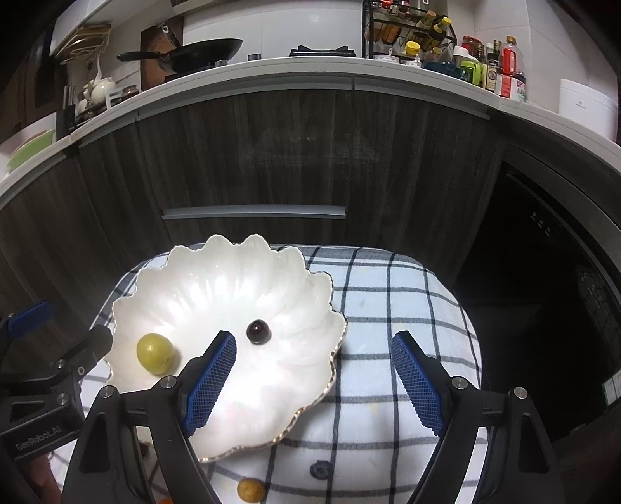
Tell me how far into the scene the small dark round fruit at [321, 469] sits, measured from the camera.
approx. 0.158 metres

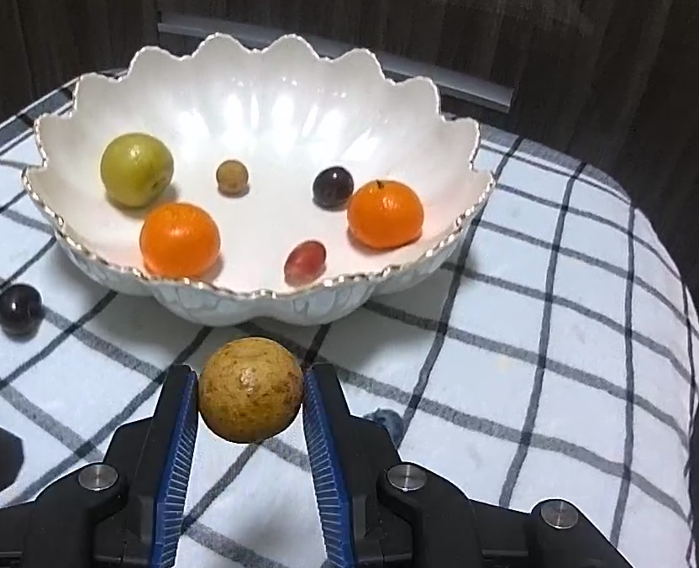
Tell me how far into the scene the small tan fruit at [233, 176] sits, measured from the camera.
approx. 0.331 metres

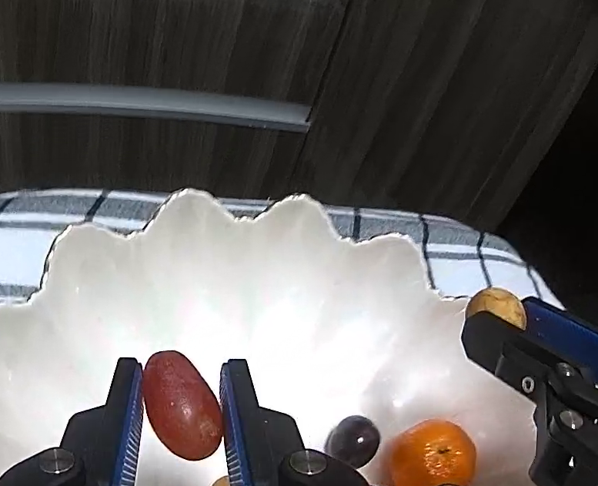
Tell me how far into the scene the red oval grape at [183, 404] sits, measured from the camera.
approx. 0.104 metres

